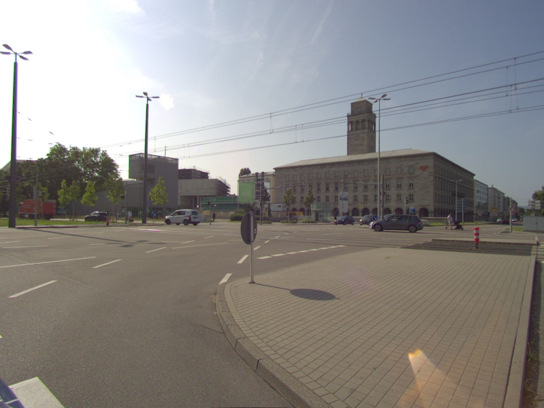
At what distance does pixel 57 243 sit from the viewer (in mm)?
14152

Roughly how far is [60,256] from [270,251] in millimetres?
6961

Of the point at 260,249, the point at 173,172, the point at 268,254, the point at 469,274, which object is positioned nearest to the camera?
the point at 469,274

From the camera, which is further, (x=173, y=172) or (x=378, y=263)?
(x=173, y=172)

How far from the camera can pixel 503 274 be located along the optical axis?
7.03 m

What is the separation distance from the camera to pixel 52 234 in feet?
62.7

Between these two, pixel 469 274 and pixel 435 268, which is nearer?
pixel 469 274

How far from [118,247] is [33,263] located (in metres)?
3.92

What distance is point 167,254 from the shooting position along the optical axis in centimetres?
1123

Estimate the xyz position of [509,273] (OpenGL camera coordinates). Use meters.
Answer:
(4.85, -1.38, -7.23)

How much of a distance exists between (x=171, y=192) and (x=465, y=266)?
71.4m

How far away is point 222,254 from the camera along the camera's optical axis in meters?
11.3

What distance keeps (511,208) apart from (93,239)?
44951mm

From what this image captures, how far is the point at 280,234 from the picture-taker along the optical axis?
2251cm

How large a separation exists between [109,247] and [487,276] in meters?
12.5

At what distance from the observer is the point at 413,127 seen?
1692cm

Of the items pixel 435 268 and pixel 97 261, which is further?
pixel 97 261

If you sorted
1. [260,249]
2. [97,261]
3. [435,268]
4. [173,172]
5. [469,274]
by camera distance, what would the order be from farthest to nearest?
[173,172]
[260,249]
[97,261]
[435,268]
[469,274]

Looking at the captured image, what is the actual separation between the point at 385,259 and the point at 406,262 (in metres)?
0.83

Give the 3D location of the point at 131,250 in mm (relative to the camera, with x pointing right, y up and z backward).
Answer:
(-5194, -1678, -12303)

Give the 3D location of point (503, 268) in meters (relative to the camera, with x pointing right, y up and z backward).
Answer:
(5.22, -1.41, -7.98)

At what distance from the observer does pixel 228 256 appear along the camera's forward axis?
10878mm

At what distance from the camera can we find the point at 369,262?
8.93 m
